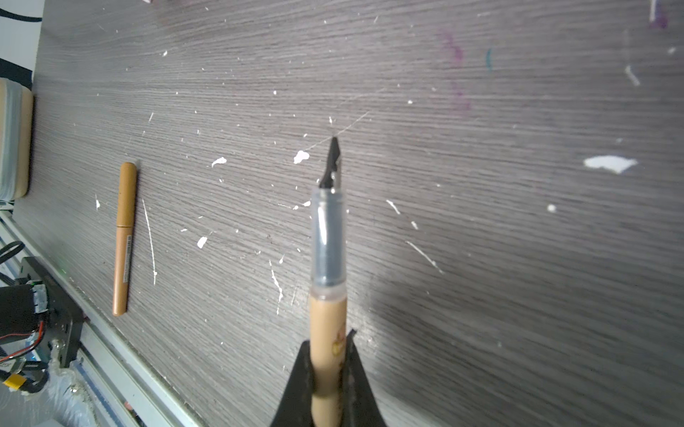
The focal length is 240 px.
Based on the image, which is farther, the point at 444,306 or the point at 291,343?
the point at 291,343

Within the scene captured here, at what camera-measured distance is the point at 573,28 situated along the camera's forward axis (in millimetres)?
95

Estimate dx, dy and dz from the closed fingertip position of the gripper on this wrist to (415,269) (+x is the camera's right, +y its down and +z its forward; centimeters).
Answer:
(4.4, -2.6, 2.2)

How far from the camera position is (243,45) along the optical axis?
180 mm

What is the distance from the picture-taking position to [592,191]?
9.0 centimetres

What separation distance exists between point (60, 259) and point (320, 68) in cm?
41.5

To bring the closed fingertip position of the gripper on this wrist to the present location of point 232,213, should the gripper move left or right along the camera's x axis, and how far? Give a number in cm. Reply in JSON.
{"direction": "left", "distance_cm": 6.8}

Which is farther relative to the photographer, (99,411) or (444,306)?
(99,411)

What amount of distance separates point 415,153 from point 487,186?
3.5 centimetres

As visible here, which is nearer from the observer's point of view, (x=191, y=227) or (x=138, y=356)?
(x=191, y=227)

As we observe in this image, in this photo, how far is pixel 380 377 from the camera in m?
0.12

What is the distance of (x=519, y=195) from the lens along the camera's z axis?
0.10 meters

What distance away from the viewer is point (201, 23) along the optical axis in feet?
0.67

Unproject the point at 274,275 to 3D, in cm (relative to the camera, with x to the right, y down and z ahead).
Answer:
(-3.4, 3.6, 15.5)

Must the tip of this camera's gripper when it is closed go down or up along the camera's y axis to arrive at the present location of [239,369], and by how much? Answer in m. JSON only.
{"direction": "down", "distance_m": 0.049}

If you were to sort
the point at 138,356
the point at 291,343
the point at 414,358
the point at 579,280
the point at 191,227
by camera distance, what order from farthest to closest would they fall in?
the point at 138,356 > the point at 191,227 > the point at 291,343 > the point at 414,358 > the point at 579,280

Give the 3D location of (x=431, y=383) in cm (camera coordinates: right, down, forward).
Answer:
(4.8, 7.3, 11.0)

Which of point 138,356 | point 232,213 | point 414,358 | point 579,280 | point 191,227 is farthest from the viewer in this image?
point 138,356

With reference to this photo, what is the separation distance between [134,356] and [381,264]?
0.823ft

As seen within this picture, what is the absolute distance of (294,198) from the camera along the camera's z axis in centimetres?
15.1

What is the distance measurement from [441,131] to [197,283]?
0.19 m

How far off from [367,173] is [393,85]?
0.148 ft

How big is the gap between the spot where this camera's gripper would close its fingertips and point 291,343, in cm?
6.0

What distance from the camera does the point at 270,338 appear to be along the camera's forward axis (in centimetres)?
15.4

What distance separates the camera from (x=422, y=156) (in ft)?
0.39

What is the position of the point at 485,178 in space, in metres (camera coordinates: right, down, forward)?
(0.070, -0.015, 0.105)
